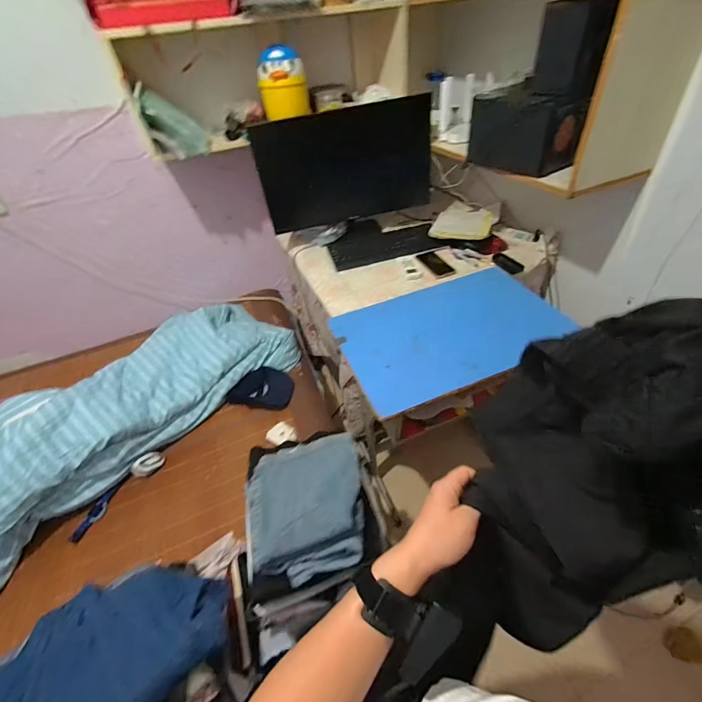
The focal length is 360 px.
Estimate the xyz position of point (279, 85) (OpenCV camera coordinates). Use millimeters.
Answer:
(-231, -861, 1180)

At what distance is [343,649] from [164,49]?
56.17 inches

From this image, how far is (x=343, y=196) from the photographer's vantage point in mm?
1475

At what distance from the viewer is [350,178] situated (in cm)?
143.8

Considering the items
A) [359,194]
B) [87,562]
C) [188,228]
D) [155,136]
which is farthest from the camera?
[188,228]

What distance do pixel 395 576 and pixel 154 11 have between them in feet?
4.63

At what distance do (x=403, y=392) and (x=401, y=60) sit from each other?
4.001 ft

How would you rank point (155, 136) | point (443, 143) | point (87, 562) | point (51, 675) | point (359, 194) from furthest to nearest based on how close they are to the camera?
point (359, 194), point (443, 143), point (155, 136), point (87, 562), point (51, 675)

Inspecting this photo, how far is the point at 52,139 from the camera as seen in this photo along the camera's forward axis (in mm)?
1267

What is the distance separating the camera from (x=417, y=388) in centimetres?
86.3

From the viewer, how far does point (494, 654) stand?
110.5 cm

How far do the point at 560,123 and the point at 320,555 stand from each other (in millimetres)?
1128

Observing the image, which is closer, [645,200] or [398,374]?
[398,374]

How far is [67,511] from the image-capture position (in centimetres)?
106.0

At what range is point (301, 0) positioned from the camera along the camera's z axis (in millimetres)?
1044

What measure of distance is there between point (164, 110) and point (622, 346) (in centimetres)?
130.1

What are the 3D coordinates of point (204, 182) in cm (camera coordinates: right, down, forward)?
(-60.0, -69.1, 149.7)

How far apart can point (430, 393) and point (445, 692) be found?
0.55 meters

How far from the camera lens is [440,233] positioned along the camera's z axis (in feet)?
4.49

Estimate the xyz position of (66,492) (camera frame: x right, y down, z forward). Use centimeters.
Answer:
(-81.5, 40.5, 105.4)

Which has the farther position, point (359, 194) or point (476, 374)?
point (359, 194)

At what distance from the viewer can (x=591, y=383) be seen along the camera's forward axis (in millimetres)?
316

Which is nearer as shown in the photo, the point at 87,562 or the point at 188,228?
the point at 87,562
